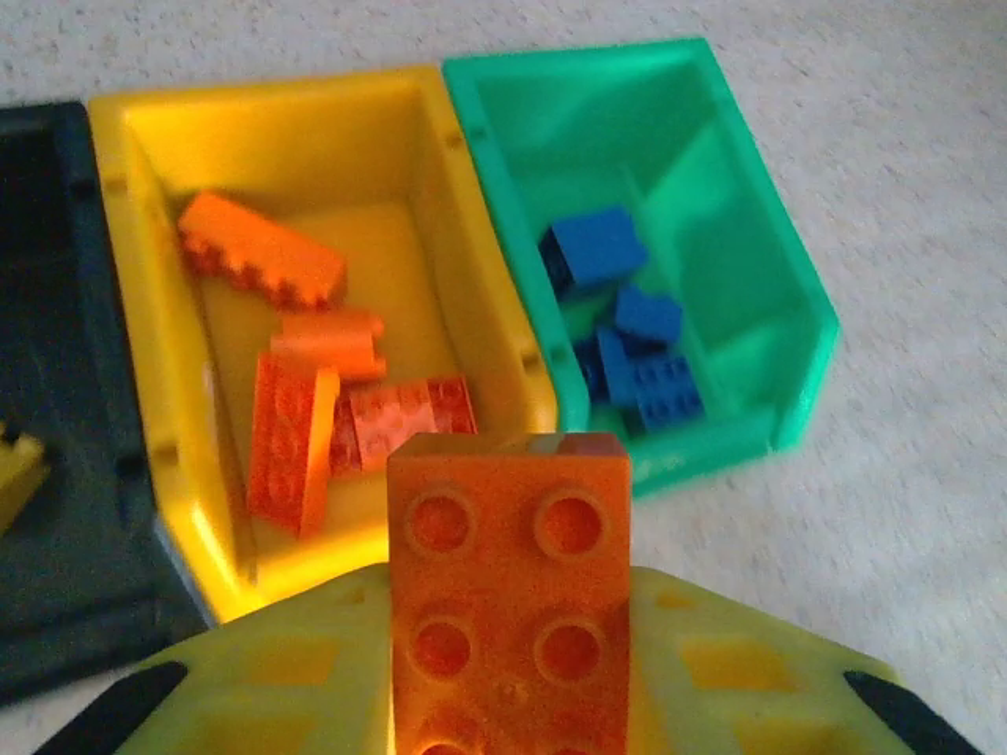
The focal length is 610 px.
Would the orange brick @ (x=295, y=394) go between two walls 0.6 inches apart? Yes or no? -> No.
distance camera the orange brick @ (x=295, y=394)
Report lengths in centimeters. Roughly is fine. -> 22 centimeters.
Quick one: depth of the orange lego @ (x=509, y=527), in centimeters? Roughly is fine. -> 8 centimeters.
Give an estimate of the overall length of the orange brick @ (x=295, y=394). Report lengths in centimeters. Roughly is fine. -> 6 centimeters.
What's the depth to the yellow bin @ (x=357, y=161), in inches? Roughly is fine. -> 10 inches.
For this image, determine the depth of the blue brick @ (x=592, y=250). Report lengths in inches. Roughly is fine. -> 11 inches.
